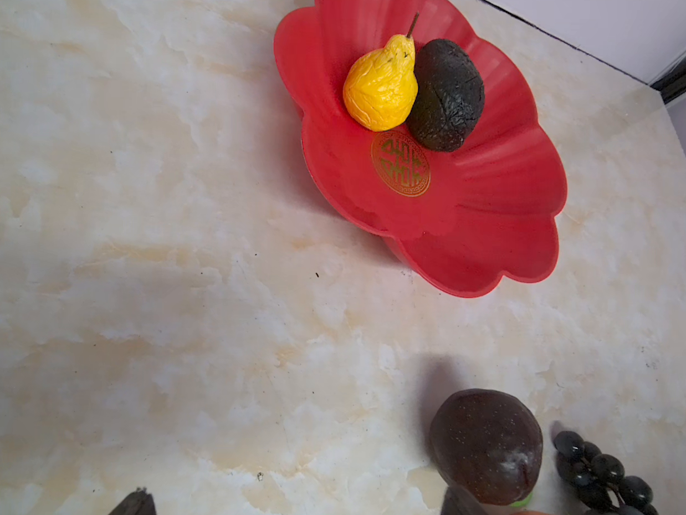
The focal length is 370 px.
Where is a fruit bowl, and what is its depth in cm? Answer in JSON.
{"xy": [463, 208], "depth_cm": 31.9}
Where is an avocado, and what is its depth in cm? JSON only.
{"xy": [449, 104], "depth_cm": 28.5}
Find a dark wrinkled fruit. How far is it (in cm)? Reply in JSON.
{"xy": [485, 437], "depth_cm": 20.4}
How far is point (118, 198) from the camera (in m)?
0.212
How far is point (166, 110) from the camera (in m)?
0.240
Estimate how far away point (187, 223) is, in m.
0.224
